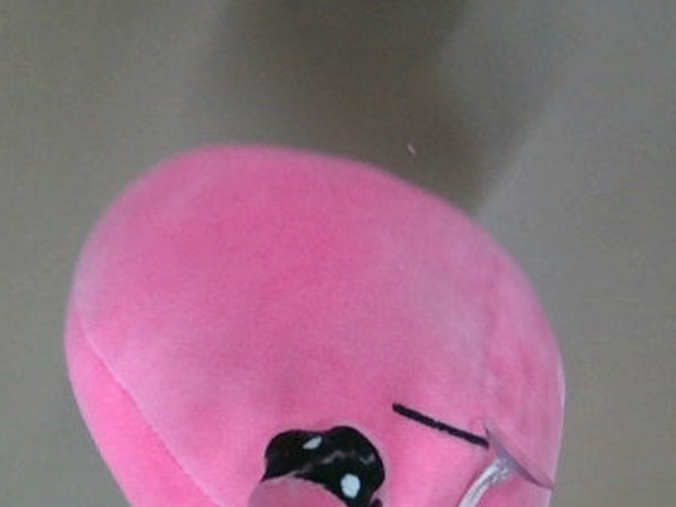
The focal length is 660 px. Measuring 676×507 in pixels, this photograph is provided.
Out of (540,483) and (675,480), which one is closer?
(540,483)

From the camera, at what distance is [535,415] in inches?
10.70

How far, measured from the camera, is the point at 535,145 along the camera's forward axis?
1.501ft

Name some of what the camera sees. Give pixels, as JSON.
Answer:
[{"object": "toy", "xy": [297, 326]}]

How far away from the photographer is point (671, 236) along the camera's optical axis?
1.533 feet

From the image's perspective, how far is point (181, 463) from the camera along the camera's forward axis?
0.860 feet

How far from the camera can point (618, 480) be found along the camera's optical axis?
0.530 meters

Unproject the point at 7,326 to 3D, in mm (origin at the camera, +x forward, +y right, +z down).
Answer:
(533, -262, 59)

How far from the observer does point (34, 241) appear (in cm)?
51.0

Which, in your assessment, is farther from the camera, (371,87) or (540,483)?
(371,87)

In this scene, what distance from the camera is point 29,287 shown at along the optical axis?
1.711 ft

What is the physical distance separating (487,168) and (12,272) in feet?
1.205

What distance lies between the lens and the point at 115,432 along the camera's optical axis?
0.287 m

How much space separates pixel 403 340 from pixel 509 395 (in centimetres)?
5.9

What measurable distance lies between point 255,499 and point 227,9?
0.386m

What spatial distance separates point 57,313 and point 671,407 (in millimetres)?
493

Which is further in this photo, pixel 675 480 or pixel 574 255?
pixel 675 480

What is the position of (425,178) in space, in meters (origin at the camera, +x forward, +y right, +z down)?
(0.470, 0.063, -0.053)
